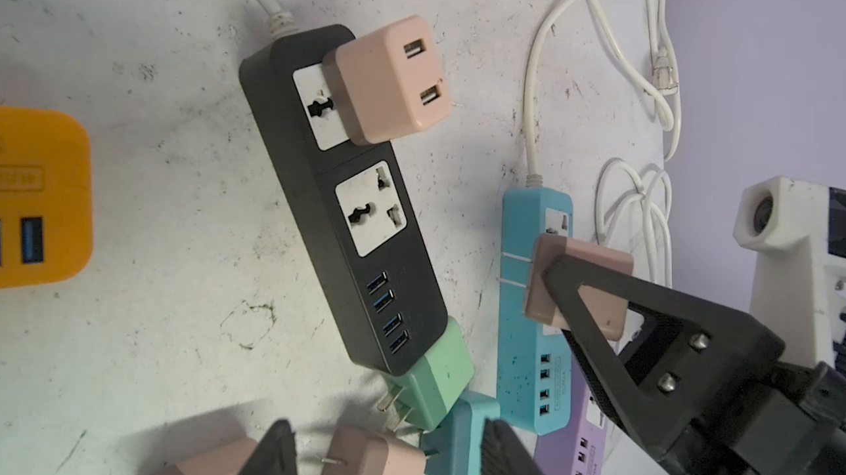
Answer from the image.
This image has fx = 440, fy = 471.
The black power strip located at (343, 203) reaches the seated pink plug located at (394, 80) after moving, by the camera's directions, 2.4 centimeters to the right, 4.5 centimeters up and 3.3 centimeters back.
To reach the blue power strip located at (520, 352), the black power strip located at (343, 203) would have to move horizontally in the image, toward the right.
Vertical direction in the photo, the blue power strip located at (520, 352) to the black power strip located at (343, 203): up.
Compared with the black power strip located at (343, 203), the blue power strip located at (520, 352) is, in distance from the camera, farther.
